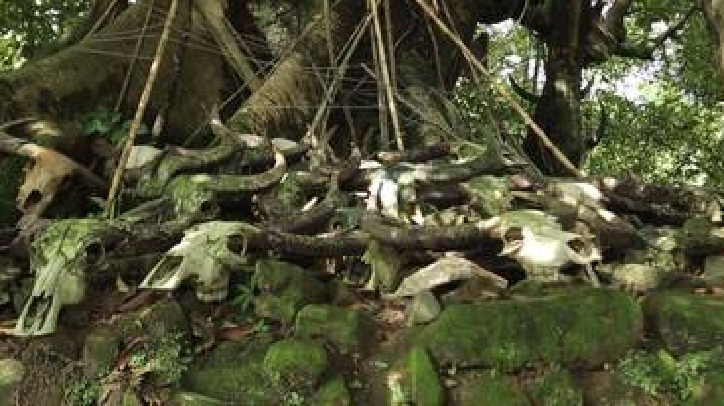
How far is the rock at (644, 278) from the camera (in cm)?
217.2
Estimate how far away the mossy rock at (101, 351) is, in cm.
197.4
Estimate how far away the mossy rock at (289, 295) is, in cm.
209.4
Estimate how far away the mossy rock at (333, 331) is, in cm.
202.0
